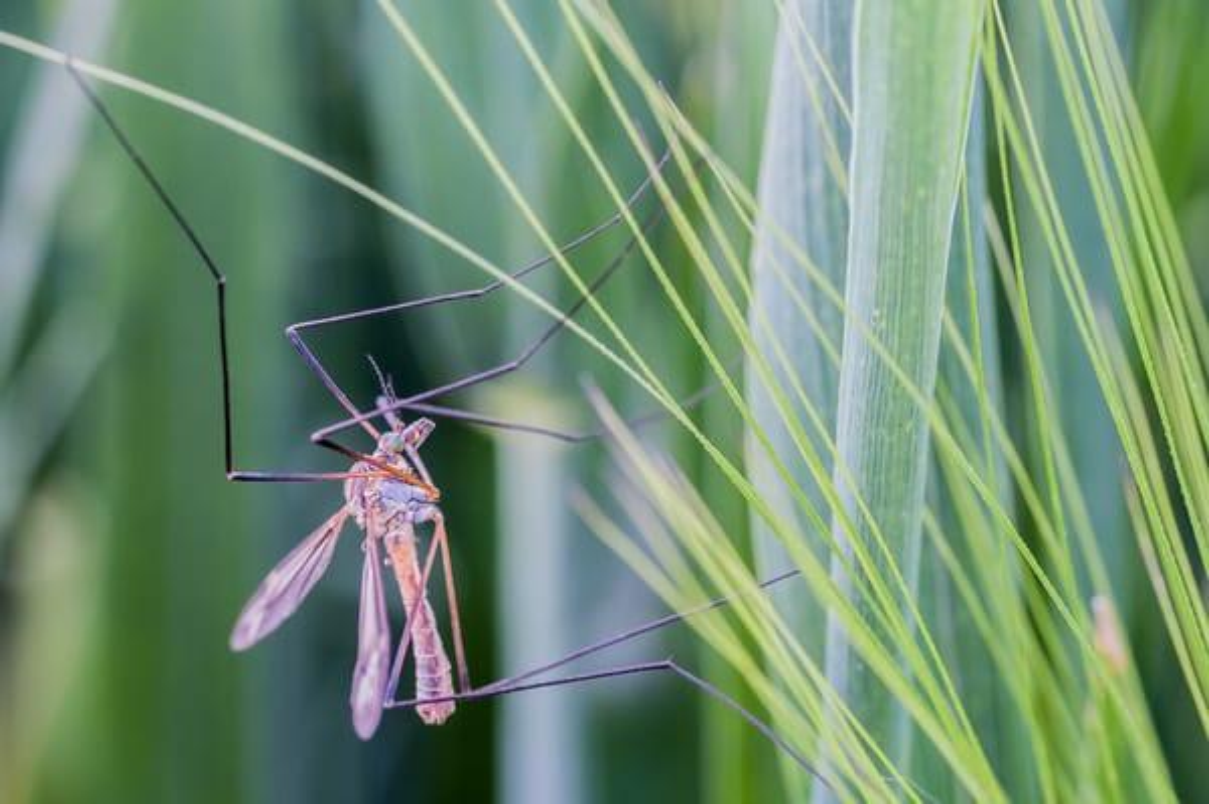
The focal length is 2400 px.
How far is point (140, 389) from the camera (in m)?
0.166
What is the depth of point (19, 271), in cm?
16.8
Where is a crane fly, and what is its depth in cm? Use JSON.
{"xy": [406, 498], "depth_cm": 14.4}
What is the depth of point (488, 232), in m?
0.165
